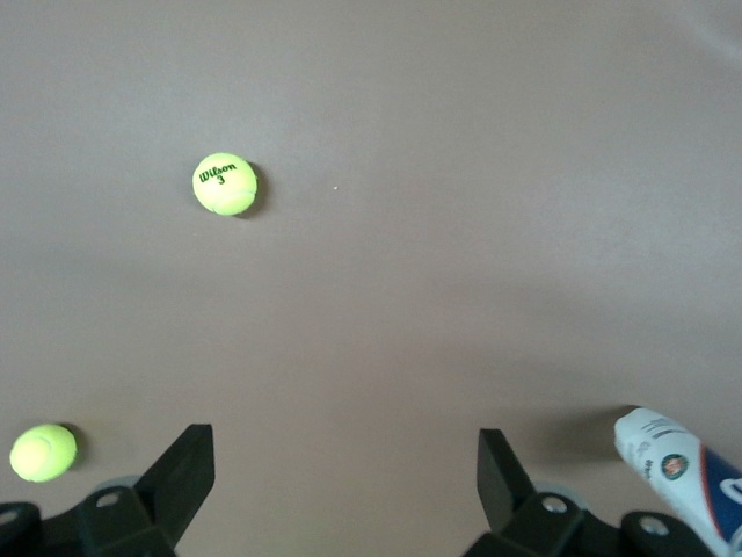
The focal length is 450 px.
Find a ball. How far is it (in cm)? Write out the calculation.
Pixel: (225, 182)
Edge pixels: (193, 184), (256, 184)
Apparent span = 256 − 193 = 63 px
Physical span ≈ 6.8 cm
Depth = focal length × physical span / apparent span = 450 × 6.8 / 63 = 48.6 cm
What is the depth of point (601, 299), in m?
0.545
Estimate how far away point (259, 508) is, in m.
0.606
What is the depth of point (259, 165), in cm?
53.7
